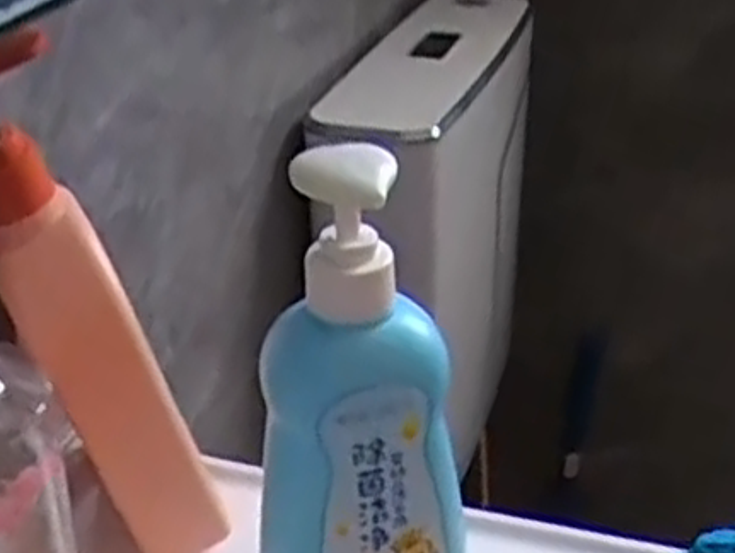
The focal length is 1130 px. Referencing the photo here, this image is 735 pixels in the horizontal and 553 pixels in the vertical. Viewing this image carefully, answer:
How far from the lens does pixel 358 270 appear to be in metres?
0.379

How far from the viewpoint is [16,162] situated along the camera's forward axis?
1.409 ft

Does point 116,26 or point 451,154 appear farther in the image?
point 451,154

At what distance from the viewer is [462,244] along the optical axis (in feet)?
3.509

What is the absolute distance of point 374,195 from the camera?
0.356 metres

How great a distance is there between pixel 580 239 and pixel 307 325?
1027 mm

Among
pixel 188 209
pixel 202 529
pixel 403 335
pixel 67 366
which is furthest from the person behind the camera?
pixel 188 209

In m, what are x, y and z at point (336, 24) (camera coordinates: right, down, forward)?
(-0.024, -0.198, 0.906)

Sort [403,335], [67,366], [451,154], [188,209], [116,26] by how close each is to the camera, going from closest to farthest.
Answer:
[403,335]
[67,366]
[116,26]
[188,209]
[451,154]

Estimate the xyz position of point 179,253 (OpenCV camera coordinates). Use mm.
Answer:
(-109, -13, 665)

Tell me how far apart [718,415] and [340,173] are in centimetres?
127.9

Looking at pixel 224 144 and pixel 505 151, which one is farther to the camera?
pixel 505 151

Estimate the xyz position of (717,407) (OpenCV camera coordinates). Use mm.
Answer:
(472, 176, 1509)

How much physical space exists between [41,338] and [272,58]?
1.249 feet

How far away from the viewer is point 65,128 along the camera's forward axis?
21.22 inches

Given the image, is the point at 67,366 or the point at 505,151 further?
the point at 505,151

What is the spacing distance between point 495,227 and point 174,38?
0.494 metres

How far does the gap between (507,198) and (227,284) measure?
1.421ft

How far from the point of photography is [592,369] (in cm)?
148.6

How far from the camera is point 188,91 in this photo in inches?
25.62

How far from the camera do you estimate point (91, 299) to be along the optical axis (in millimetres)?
429

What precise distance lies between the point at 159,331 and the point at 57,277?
0.796 ft

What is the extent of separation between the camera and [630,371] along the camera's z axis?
1.487 metres
